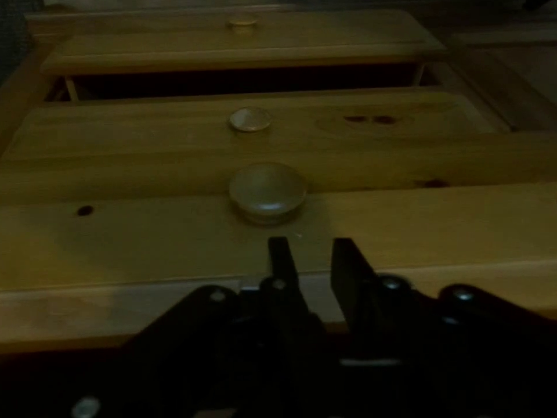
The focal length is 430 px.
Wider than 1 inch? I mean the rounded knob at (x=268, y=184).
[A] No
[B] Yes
[B] Yes
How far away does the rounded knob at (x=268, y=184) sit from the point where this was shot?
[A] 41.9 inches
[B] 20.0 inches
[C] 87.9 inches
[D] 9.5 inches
[D] 9.5 inches
